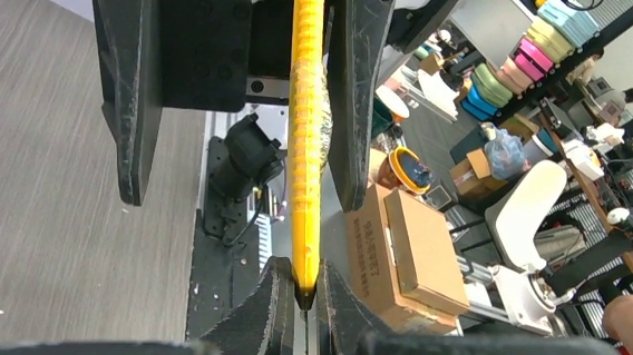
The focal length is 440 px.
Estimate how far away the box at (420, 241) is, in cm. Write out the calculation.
Actual size ≈ 20.5 cm
Edge pixels: (409, 196), (438, 310)
Apparent size = √((438 − 409)² + (310 − 196)²) = 118 px
Distance from the camera = focal length × actual size ÷ apparent size = 440 × 20.5 ÷ 118 = 76.4 cm
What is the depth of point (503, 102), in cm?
449.5
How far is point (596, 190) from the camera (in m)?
2.83
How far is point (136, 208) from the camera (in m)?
0.58
